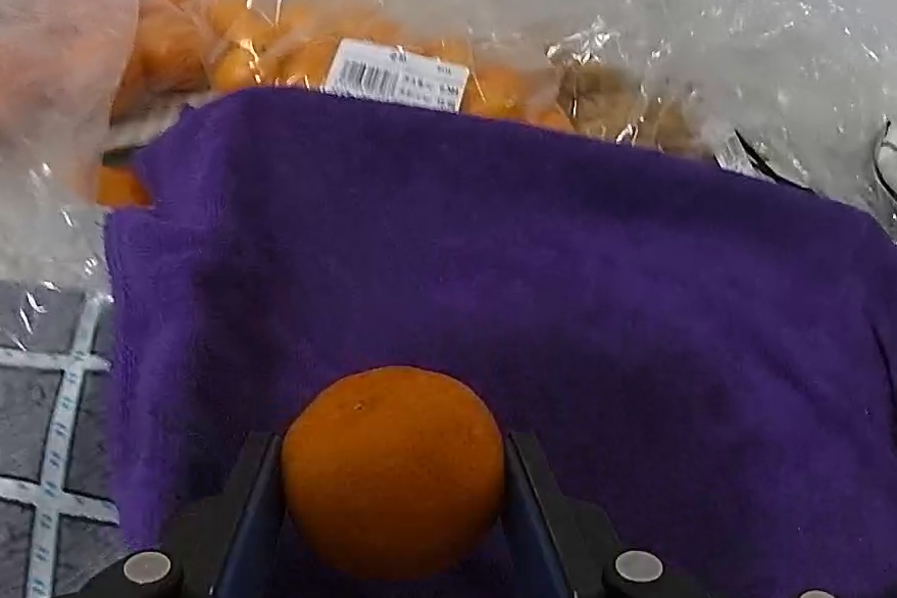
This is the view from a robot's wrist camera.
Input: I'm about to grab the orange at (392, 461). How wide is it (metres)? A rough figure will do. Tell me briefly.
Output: Measured across, the orange at (392, 461) comes to 0.04 metres.
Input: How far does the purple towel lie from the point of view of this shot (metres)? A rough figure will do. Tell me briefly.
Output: The estimated depth of the purple towel from the camera is 0.21 metres.
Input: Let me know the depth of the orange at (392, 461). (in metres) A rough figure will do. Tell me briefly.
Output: The distance between the lens and the orange at (392, 461) is 0.10 metres.
